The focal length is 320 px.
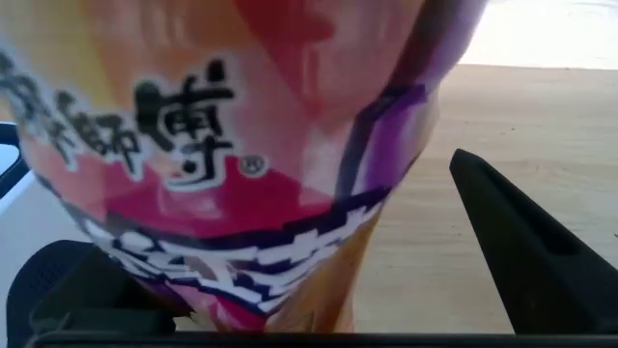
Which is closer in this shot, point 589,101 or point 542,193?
point 542,193

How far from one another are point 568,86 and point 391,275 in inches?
15.18

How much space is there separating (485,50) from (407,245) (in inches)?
13.84

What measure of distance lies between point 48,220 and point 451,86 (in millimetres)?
396

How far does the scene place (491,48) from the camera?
42.4 centimetres

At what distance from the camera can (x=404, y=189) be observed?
0.24 m

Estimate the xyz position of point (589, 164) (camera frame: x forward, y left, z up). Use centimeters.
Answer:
(27.7, -24.9, 0.8)

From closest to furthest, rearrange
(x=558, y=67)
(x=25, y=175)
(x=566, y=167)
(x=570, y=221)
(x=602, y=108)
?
(x=25, y=175), (x=570, y=221), (x=566, y=167), (x=602, y=108), (x=558, y=67)

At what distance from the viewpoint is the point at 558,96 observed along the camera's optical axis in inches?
14.72

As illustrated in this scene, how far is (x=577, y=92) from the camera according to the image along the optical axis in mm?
385

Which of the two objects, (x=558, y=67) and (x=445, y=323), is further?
(x=558, y=67)

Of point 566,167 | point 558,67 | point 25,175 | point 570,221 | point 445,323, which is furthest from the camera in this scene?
point 558,67

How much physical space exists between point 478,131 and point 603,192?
10.6 centimetres

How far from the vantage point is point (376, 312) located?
0.562ft

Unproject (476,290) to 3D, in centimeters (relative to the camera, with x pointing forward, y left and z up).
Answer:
(18.3, -9.9, -6.8)

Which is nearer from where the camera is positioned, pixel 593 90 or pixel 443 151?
pixel 443 151

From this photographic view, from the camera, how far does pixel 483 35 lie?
1.354ft

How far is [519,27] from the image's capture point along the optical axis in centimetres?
40.6

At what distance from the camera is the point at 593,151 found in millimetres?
294

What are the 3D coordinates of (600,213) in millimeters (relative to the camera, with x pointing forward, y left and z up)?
(234, -218, -29)

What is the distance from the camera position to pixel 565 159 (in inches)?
11.15

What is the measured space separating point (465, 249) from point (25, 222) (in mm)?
230

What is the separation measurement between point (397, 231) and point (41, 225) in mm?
191
